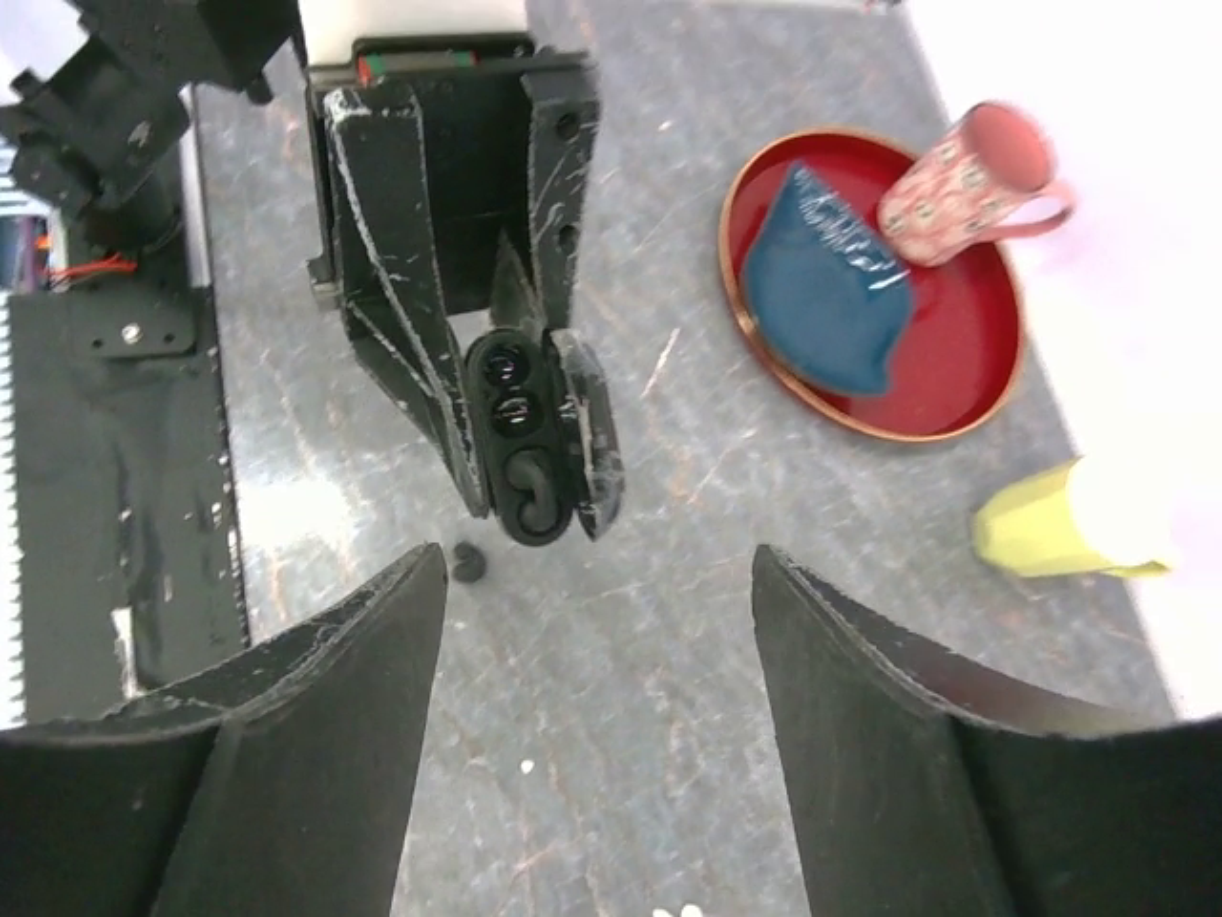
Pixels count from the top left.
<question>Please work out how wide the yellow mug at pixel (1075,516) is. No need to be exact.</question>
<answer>Approx. 8cm.</answer>
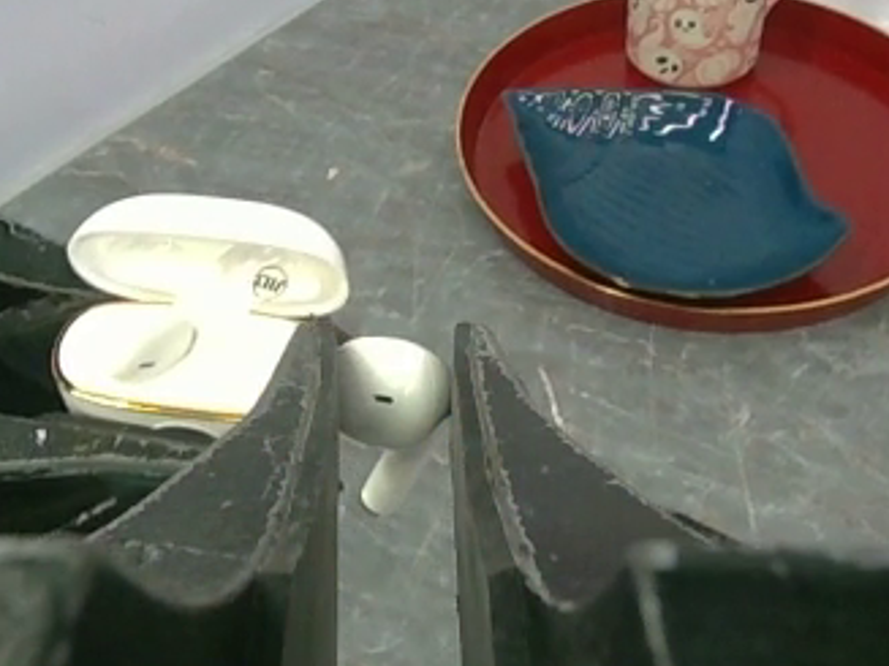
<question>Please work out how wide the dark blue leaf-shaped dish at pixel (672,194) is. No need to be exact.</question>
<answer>Approx. 15cm.</answer>
